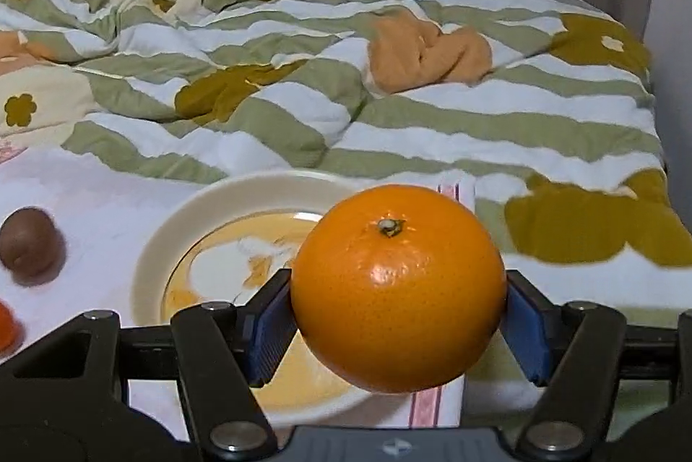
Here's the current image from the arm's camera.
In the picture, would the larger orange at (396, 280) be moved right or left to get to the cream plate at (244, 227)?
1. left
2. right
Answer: 1.
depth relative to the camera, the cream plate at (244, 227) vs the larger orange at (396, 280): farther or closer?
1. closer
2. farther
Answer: 2.
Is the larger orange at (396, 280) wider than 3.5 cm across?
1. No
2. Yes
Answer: 2.
